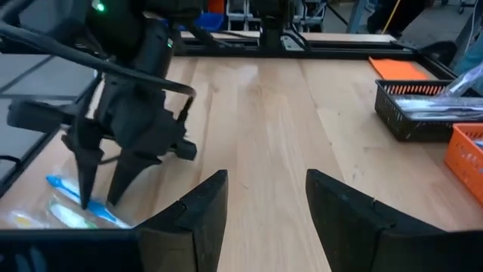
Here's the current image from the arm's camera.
(1) If the image were rotated by two quarter turns, would the black bin at <428, 131> sit on the right or left?
Solution: left
(2) Which direction, left or right, would you tug the black bin at <428, 131> to get it farther from the middle of the image?
Solution: right
